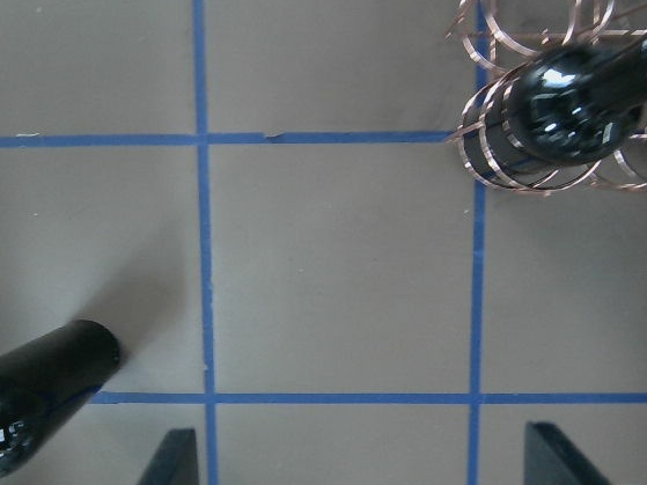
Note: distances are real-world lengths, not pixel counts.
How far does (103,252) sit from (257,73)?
0.696ft

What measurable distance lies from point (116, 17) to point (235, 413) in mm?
369

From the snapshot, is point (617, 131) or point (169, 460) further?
point (617, 131)

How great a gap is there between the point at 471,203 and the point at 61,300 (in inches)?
15.03

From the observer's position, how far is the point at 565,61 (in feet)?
0.983

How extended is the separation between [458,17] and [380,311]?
0.264m

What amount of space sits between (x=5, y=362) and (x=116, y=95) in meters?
0.236

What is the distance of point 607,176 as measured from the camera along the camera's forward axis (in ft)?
1.529

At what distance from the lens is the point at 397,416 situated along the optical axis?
49.9 centimetres

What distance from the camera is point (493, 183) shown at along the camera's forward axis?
0.443 metres

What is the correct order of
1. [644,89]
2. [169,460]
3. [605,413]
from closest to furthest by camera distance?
[169,460], [644,89], [605,413]

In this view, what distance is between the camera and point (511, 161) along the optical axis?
0.353 meters

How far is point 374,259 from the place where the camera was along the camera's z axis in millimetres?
481

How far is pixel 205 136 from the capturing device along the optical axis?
0.469 meters

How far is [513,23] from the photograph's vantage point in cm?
45.4

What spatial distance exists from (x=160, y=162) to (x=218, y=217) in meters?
0.070

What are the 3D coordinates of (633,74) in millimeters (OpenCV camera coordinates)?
(136, -74, 233)

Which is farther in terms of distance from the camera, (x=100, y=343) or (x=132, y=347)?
(x=132, y=347)

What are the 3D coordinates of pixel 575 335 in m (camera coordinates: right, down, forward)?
(0.229, 0.084, 0.487)

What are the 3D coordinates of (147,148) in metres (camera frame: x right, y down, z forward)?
(-0.156, -0.083, 0.471)

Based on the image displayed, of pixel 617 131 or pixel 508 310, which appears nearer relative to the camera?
pixel 617 131

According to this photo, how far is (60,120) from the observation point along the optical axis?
1.539 feet

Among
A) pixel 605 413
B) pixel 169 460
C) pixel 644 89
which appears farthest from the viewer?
pixel 605 413
